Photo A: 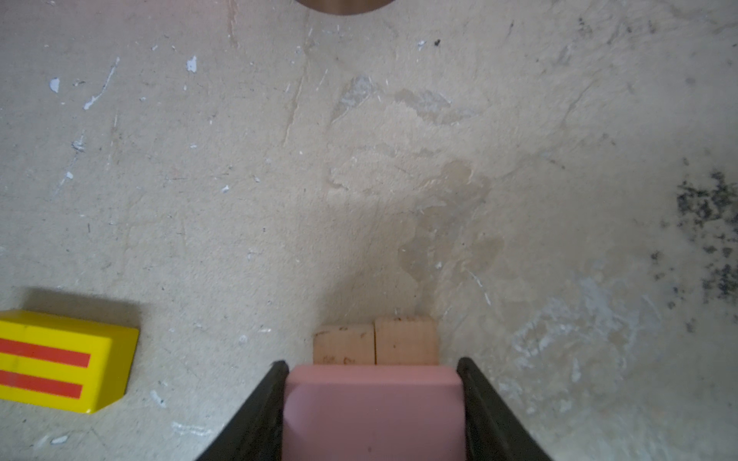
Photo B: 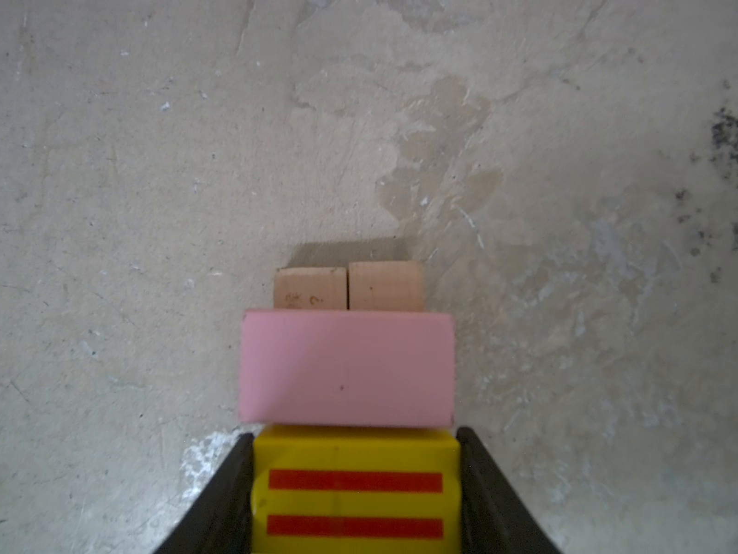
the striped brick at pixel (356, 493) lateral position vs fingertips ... Right 0.1 inches
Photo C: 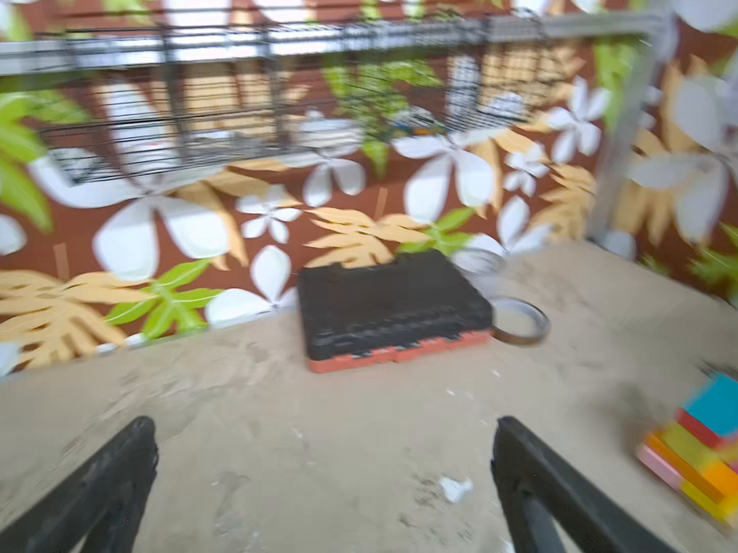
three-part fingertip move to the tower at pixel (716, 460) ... Right 13.2 inches / down 7.8 inches / forward 4.6 inches
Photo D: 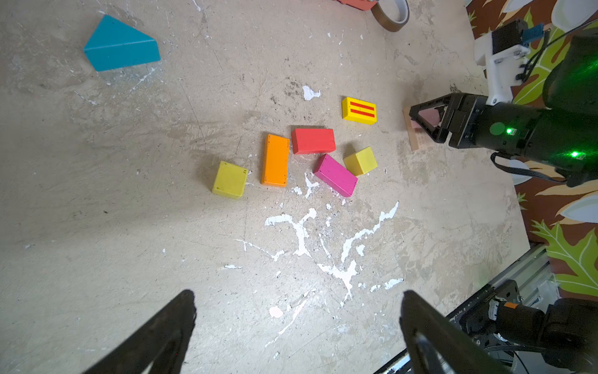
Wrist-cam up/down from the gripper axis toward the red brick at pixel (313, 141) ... Up
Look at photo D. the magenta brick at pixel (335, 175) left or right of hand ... Right
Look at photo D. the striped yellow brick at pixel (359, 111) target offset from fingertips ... Right 3.9 inches / up 1.4 inches / forward 10.8 inches
